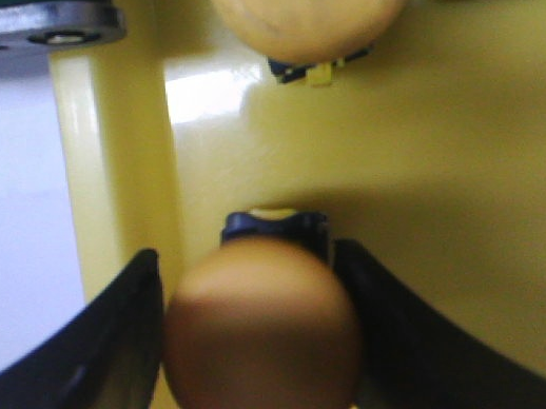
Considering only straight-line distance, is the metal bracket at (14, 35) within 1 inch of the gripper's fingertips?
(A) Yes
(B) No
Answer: B
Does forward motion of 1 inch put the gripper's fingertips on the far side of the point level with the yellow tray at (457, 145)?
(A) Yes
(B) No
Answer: B
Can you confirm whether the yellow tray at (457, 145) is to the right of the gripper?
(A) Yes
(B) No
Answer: A
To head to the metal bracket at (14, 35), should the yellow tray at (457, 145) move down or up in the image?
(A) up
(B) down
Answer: A
